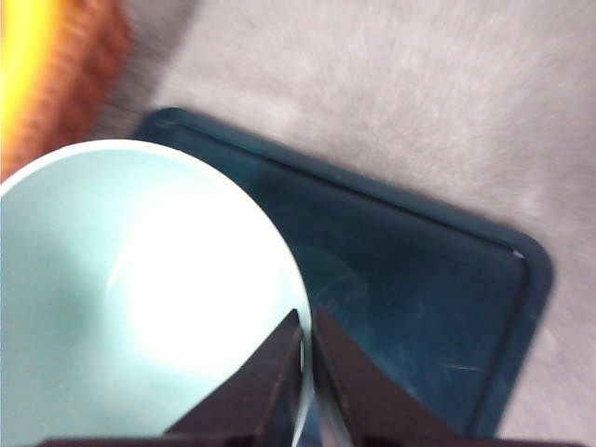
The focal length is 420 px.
How far would I have to move to get from the bowl at (141, 298) to the tray at (419, 280) in a straight line, in cm? Tell me briefly.
~14.3 cm
camera distance: the tray at (419, 280) less than the bowl at (141, 298)? (Y/N)
N
Depth of pixel (160, 190) minus depth of pixel (224, 395), in cm? Tell me briefly.
About 7.5 cm further away.
Between pixel (220, 342) and pixel (316, 135), which is nearer the lens? Answer in a sentence.
Pixel (220, 342) sits closer.
